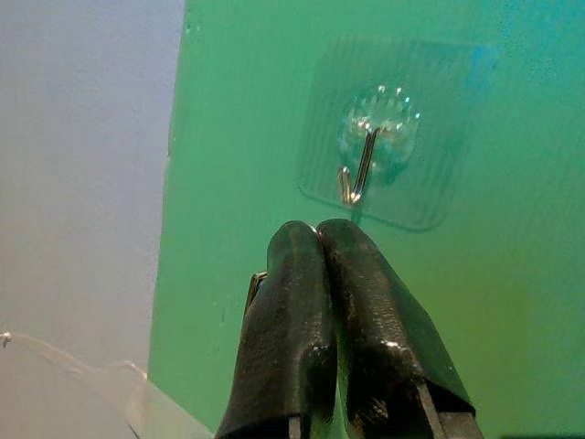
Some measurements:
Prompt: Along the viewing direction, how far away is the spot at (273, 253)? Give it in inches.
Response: Somewhere near 3.1 inches.

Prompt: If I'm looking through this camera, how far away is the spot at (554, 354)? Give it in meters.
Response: Around 0.110 meters.

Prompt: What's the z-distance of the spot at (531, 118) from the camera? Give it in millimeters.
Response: Looks like 105 millimeters.

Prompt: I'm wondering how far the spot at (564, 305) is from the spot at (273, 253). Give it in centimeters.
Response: About 9.0 centimeters.

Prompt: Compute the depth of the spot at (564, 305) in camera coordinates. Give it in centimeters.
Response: Its depth is about 10.8 centimeters.

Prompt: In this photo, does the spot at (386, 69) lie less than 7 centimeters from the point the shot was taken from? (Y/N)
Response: N.

